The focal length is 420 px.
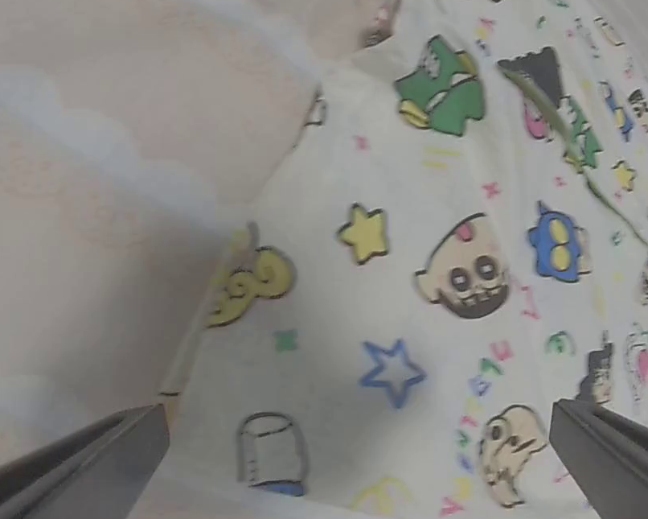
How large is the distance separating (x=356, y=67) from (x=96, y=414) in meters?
0.154

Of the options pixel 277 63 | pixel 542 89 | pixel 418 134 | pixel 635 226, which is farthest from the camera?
pixel 635 226

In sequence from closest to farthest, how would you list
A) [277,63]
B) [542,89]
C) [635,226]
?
[277,63] < [542,89] < [635,226]

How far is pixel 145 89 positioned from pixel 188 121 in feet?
0.059

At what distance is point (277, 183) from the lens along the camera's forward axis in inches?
5.39

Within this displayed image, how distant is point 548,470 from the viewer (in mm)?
185

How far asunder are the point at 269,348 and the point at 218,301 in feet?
0.069

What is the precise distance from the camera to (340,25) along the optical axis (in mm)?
164

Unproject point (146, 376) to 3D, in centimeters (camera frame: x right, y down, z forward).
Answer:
(-5.1, 3.4, 11.5)

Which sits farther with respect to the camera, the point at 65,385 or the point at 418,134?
the point at 418,134

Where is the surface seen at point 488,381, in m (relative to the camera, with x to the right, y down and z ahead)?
(0.070, 0.053, 0.169)

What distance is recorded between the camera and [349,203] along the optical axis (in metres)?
0.148

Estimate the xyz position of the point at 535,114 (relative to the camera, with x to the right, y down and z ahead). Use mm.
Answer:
(119, -80, 208)

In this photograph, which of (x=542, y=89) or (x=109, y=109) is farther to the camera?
(x=542, y=89)

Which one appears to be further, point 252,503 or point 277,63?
point 277,63

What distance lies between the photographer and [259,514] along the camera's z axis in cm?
12.2

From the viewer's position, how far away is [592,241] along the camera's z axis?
22.4cm

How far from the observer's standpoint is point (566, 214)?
21.5cm

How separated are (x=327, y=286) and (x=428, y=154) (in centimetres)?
7.5

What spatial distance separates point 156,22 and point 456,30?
15.2 centimetres

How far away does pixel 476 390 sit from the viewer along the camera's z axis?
0.543 feet

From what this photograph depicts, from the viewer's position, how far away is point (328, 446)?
130 mm

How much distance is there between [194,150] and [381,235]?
72 mm
